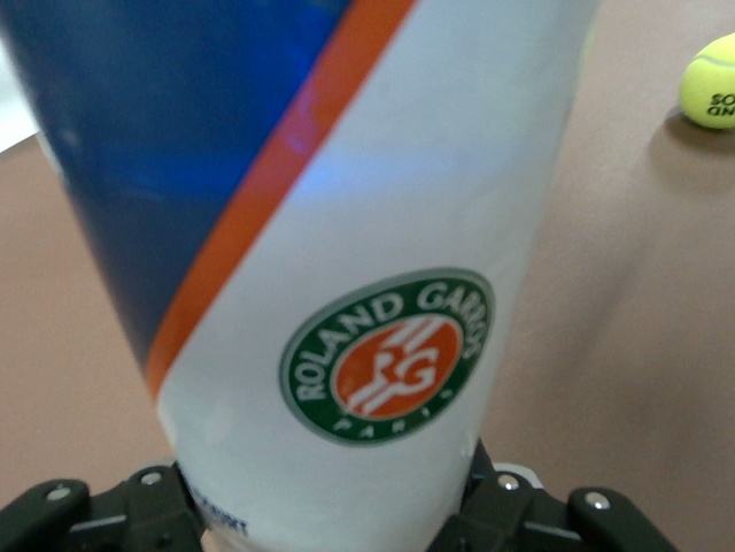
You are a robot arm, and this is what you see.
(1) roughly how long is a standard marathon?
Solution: about 42.2 kilometres
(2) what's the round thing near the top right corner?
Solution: a tennis ball
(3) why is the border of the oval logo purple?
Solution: the oval logo's border isn't purple, it's green.
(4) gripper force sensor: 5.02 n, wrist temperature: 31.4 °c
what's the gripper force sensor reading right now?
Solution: the gripper force sensor reads 5.02 n.
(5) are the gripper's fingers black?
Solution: yes, they're black
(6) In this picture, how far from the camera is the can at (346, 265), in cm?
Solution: Depth: 6.5 cm.
